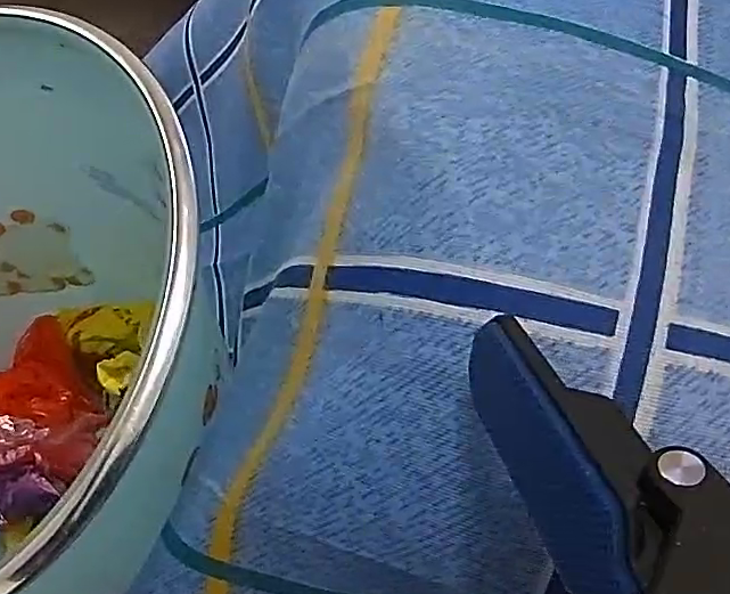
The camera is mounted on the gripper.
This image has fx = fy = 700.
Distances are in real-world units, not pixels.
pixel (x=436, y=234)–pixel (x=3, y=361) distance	31.5 cm
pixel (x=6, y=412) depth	32.0 cm
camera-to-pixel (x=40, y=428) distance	31.5 cm
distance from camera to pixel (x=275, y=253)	19.0 cm
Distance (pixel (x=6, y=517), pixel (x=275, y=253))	21.7 cm
